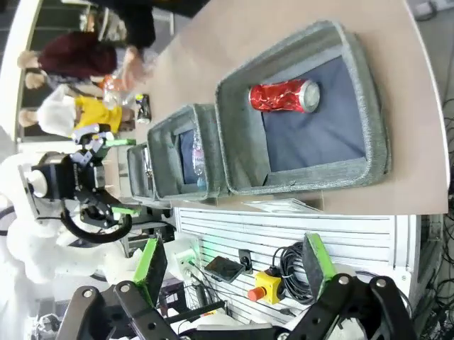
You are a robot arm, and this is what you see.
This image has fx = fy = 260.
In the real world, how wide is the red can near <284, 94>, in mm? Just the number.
48

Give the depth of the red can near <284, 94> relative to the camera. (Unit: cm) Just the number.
40.2

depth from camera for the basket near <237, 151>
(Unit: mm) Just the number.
512

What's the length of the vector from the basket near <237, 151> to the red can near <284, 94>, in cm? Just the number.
15.8

